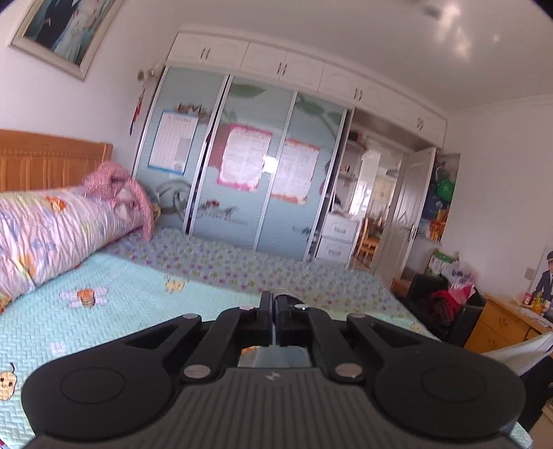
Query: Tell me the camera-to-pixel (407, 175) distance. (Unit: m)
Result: 3.04 m
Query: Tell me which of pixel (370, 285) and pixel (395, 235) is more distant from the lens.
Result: Pixel (395, 235)
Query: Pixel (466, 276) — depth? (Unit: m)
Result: 1.82 m
